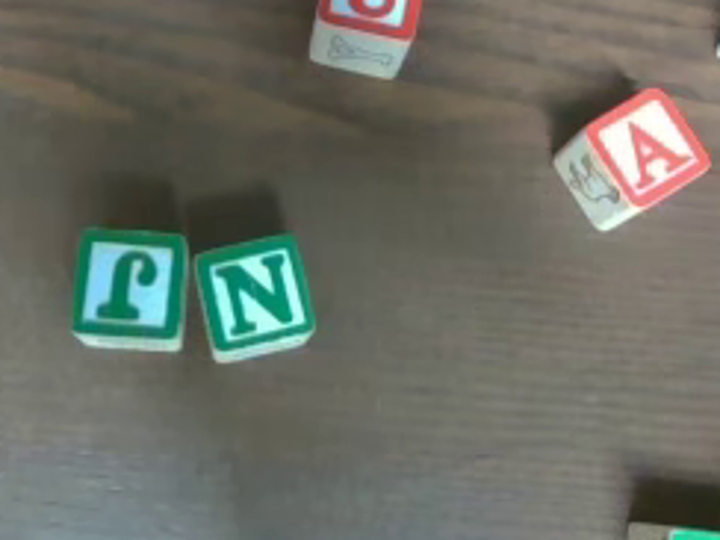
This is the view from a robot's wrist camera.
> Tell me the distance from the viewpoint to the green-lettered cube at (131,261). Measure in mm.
268 mm
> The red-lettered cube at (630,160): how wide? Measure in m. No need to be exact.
0.04 m
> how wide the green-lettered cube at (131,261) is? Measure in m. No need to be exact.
0.03 m
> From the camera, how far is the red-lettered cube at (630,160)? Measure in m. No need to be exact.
0.29 m
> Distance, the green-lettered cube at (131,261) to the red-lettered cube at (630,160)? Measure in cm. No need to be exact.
15 cm
